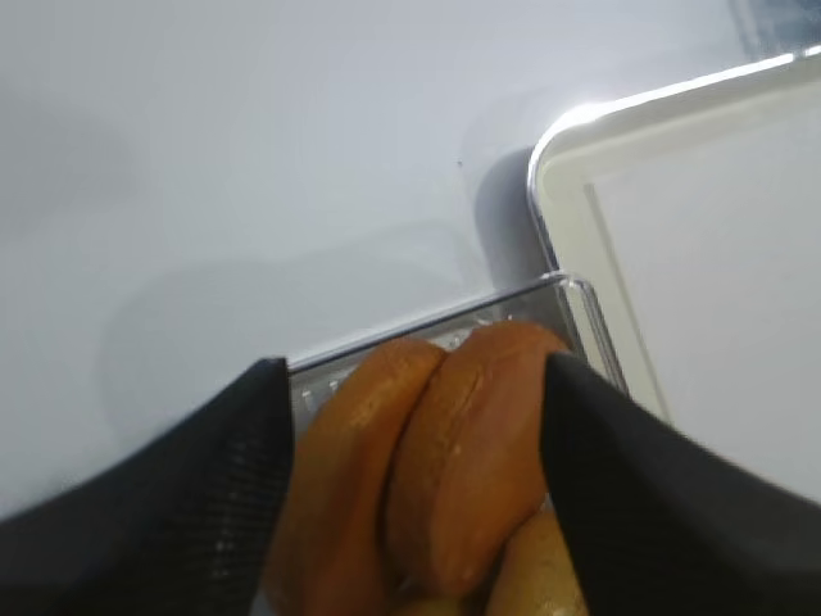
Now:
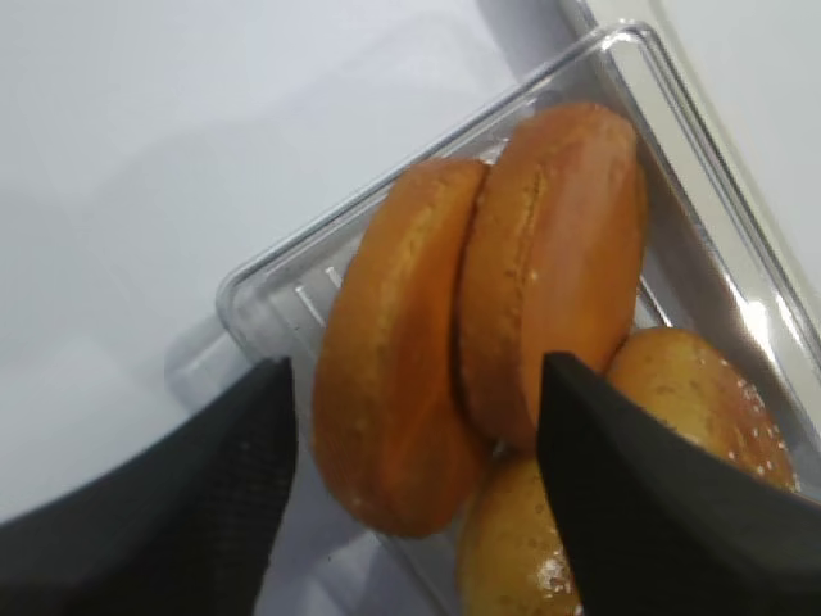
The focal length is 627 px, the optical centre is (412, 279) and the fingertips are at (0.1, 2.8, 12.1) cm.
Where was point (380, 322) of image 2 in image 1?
[333, 457]
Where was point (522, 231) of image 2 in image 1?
[456, 414]
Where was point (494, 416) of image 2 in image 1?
[405, 552]
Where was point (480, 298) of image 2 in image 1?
[413, 456]
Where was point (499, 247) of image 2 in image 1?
[436, 421]
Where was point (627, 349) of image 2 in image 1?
[530, 524]
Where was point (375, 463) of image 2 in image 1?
[302, 567]
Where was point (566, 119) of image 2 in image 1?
[511, 335]
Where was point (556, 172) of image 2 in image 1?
[492, 375]
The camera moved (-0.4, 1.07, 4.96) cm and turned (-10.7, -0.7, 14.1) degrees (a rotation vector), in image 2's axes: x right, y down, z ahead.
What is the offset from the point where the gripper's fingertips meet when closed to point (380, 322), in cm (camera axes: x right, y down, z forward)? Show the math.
In image 1: (333, 457)
Lens distortion: small
With the camera's turn undone = (333, 457) rotated by (10.7, 0.7, -14.1) degrees = (373, 349)
Disparity in y = 349 − 322 = 27 px
Pixels from centre = 349 − 279 = 70 px
Depth = (focal length × move down − pixels from centre × move ahead) / disparity = (627 × 1.07 − 70 × 4.96) / 27 = (670.89 − 347.2) / 27 = 323.69 / 27 = 12.0 cm
Right of the camera = (x − centre x) × depth / focal length = (380 − 412) × 12.0 / 627 = -0.6 cm
Down from the camera = (y − centre y) × depth / focal length = (322 − 279) × 12.0 / 627 = 0.8 cm
Offset = (right, down, depth) − fingertips = (-0.6, 0.8, 12.0) − (0.1, 2.8, 12.1) = (-0.7, -2.0, -0.1) cm
Between the fingers? no
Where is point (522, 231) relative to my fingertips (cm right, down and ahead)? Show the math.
In image 1: (456, 414)
Lens distortion: small
With the camera's turn undone = (456, 414) rotated by (10.7, 0.7, -14.1) degrees = (479, 281)
Disparity in y = 281 − 231 = 50 px
Pixels from centre = 281 − 279 = 2 px
Depth = (focal length × move down − pixels from centre × move ahead) / disparity = (627 × 1.07 − 2 × 4.96) / 50 = (670.89 − 9.92) / 50 = 660.97 / 50 = 13.2 cm
Right of the camera = (x − centre x) × depth / focal length = (522 − 412) × 13.2 / 627 = 2.3 cm
Down from the camera = (y − centre y) × depth / focal length = (231 − 279) × 13.2 / 627 = -1.0 cm
Offset = (right, down, depth) − fingertips = (2.3, -1.0, 13.2) − (0.1, 2.8, 12.1) = (2.2, -3.8, 1.1) cm
Between the fingers? no
